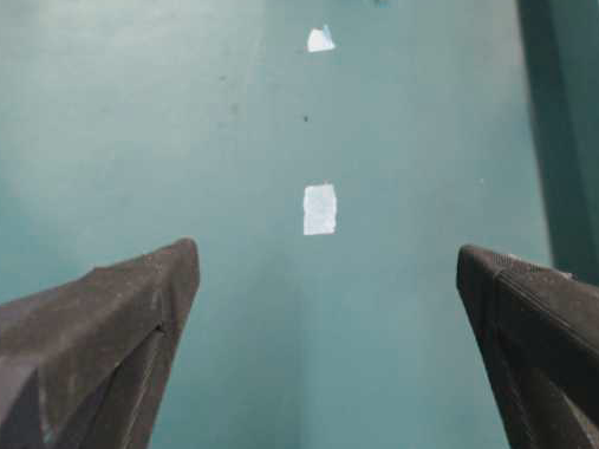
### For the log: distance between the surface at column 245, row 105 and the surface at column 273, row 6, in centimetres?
~4.9 cm

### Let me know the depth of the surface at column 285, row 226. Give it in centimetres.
~23.3 cm

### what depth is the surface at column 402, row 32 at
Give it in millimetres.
~276 mm

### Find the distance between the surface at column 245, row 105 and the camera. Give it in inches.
~10.2 in

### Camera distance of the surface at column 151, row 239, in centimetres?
~23.0 cm

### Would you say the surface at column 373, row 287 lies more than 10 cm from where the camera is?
yes

